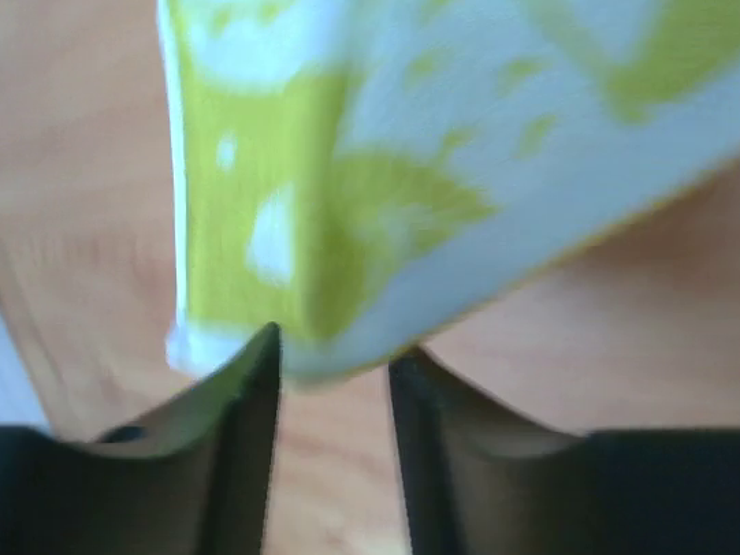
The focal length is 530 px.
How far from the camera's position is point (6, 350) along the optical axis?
0.445 metres

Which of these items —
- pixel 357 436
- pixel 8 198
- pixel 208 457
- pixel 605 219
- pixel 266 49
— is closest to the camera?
pixel 208 457

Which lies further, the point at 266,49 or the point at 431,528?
the point at 266,49

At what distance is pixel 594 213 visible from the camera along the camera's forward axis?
13.4 cm

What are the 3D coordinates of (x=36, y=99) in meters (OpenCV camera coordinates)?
(-0.177, -0.095, 0.266)

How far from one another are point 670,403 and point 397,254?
0.287 ft

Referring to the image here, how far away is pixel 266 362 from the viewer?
0.379ft

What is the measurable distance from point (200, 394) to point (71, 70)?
0.715 ft

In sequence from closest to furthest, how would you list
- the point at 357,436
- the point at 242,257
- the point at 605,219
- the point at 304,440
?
1. the point at 605,219
2. the point at 242,257
3. the point at 357,436
4. the point at 304,440

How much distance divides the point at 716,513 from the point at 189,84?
198mm

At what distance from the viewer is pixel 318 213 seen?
0.156 meters

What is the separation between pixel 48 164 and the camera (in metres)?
0.287

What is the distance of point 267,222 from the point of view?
18.1cm

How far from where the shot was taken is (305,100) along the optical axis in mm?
156

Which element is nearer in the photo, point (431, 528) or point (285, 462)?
point (431, 528)

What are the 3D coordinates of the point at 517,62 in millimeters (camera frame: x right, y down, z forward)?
(35, -52, 127)

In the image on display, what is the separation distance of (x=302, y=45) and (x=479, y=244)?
0.077 meters

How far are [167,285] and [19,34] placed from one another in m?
0.145

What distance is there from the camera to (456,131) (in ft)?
0.457

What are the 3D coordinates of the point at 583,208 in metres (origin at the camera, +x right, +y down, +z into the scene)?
(0.053, -0.017, 0.134)

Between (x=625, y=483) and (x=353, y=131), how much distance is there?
0.130m

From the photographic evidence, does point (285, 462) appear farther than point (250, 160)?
Yes

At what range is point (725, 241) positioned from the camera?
12.8 cm
